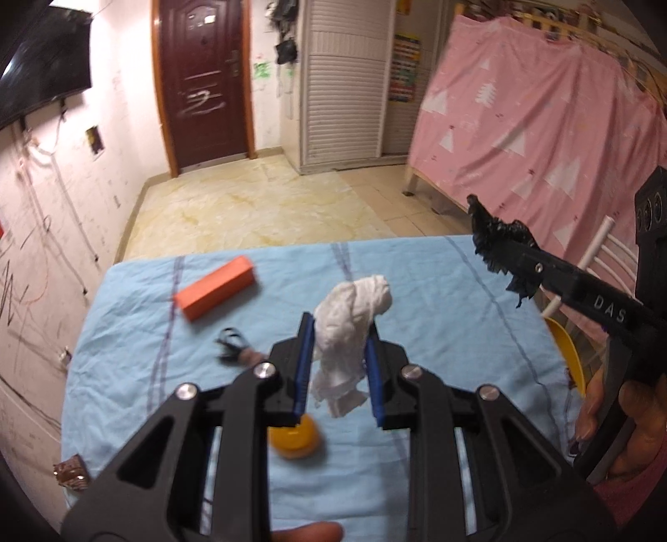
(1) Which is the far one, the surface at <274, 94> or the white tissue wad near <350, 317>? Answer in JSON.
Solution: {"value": "surface at <274, 94>"}
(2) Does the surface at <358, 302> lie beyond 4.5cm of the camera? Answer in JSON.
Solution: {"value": true}
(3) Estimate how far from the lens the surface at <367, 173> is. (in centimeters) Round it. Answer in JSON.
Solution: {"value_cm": 220}
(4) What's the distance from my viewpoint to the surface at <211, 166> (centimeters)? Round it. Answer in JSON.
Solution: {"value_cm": 224}
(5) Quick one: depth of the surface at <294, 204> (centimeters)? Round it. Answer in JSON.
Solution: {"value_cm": 177}
